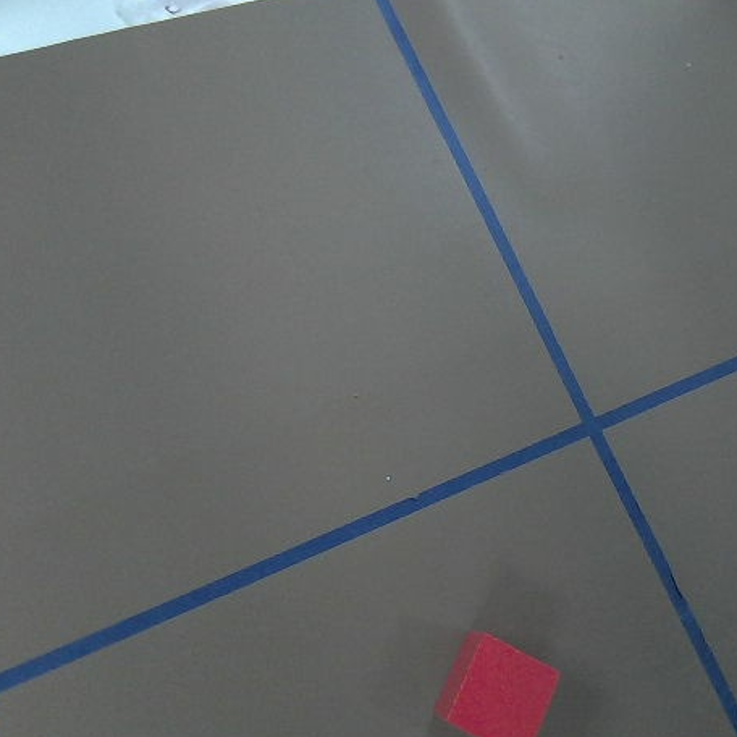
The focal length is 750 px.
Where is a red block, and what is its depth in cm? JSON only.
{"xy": [496, 697], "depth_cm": 41.1}
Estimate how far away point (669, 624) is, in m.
0.491
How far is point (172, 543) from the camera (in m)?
0.453
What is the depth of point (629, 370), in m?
0.541
